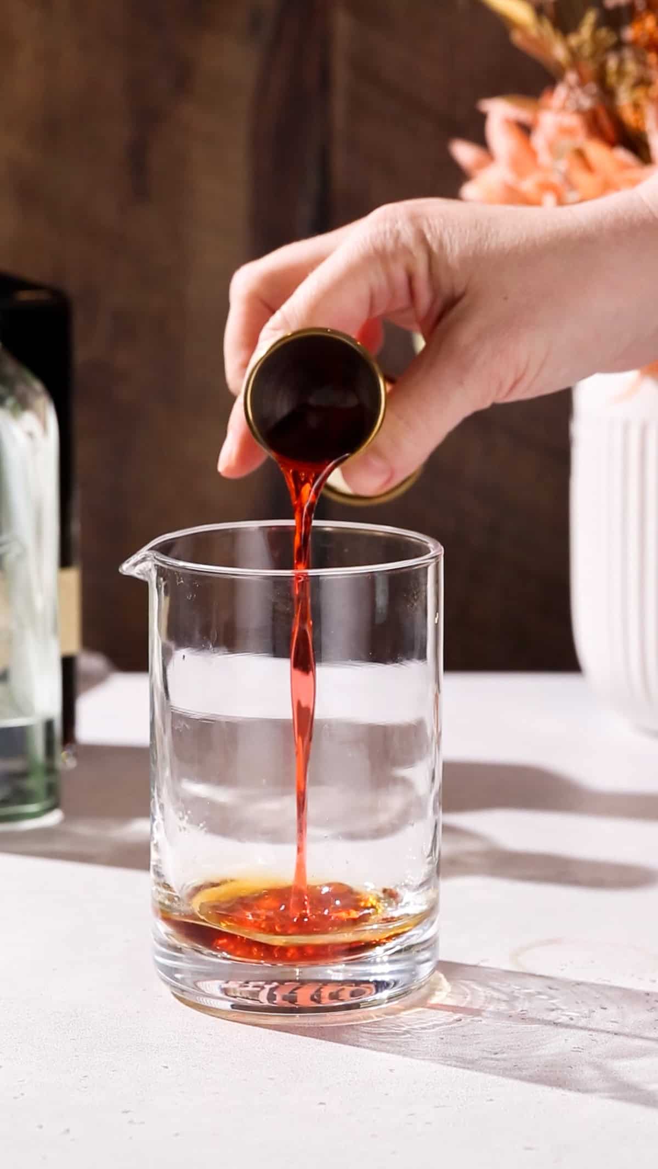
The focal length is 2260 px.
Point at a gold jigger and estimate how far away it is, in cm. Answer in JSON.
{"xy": [319, 403], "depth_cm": 71.1}
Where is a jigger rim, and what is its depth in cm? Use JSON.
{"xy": [294, 338], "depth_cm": 69.3}
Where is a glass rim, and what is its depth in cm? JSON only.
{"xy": [290, 573], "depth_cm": 65.1}
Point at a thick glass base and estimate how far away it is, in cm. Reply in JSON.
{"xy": [297, 980], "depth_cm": 65.8}
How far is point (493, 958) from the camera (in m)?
0.717
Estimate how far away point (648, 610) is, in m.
0.944
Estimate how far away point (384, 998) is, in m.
0.670
